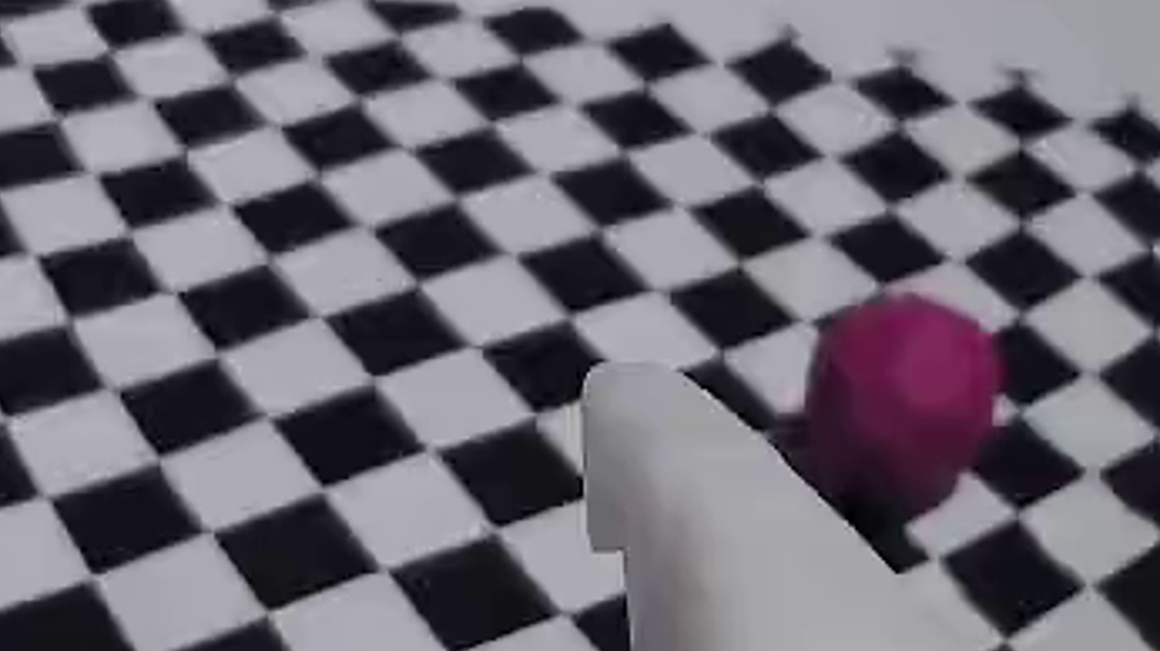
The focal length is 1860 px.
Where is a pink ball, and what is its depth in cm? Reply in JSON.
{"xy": [903, 377], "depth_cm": 28.1}
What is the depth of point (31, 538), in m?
0.280
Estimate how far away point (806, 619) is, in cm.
8.8
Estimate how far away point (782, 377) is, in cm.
32.4
